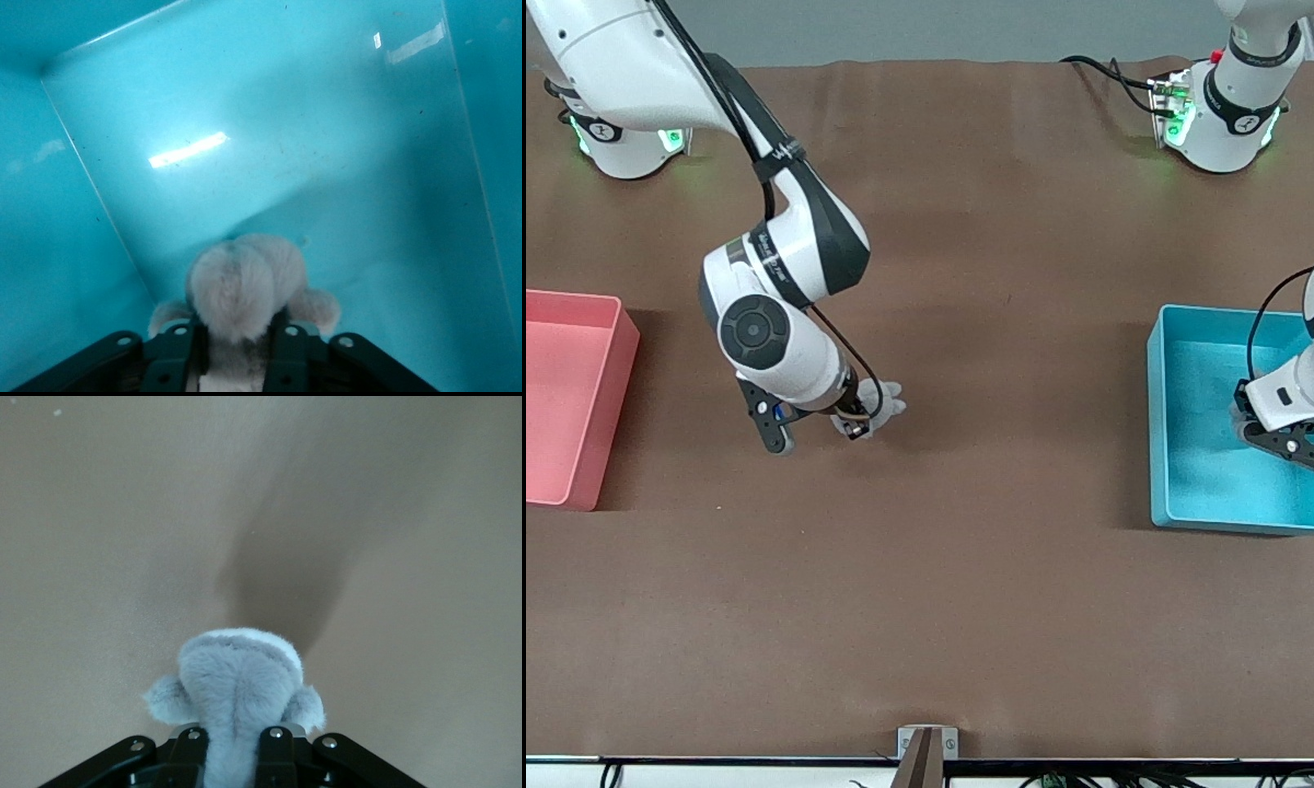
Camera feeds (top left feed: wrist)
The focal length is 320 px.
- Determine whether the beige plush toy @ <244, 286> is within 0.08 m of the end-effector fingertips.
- Yep.
